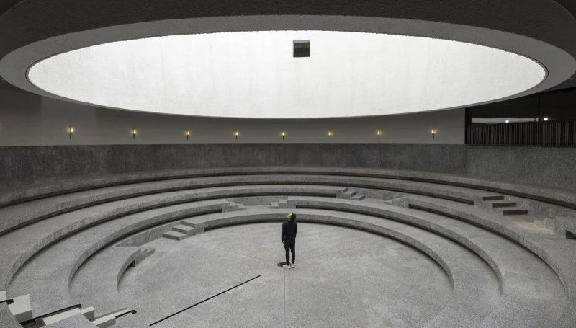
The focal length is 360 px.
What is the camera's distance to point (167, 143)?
17620 mm

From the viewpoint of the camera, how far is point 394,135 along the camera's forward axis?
714 inches

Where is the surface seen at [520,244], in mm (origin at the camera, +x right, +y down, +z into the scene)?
(5647, 1938, 8695)

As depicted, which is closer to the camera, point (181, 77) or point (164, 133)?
point (181, 77)

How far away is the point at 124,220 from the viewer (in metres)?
11.1

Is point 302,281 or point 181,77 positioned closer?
point 302,281

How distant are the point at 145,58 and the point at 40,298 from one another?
30.3ft

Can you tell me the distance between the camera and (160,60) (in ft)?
43.7

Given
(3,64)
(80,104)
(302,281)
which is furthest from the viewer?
(80,104)

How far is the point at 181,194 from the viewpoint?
13.7 meters

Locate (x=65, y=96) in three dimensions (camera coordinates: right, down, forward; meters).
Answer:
(-6.06, -1.84, 9.76)

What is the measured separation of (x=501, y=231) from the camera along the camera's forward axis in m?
9.56

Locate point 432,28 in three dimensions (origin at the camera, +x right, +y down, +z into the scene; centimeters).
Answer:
(175, -164, 435)

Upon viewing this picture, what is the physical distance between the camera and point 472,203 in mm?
12395

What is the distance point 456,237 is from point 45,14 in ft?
33.4

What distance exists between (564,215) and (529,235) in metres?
2.72

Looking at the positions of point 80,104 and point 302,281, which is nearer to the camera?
point 302,281

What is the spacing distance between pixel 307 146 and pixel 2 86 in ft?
42.8

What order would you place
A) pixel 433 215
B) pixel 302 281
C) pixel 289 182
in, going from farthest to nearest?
1. pixel 289 182
2. pixel 433 215
3. pixel 302 281

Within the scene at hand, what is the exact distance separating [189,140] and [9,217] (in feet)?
32.6

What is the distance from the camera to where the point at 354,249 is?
10.5 meters

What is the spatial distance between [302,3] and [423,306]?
6157 millimetres

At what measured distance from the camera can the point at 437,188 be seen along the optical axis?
13.4 m
